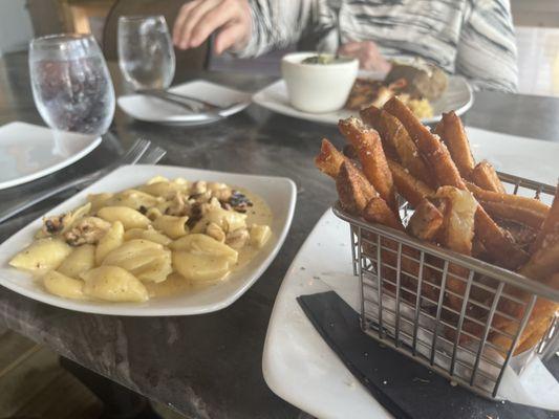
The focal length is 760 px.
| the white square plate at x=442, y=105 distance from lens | 82.2 cm |
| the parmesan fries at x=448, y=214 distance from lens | 39.1 cm |
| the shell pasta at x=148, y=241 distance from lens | 52.8 cm |
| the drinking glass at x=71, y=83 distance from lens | 74.8 cm |
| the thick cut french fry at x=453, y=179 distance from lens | 41.6 cm |
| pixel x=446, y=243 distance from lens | 40.0 cm |
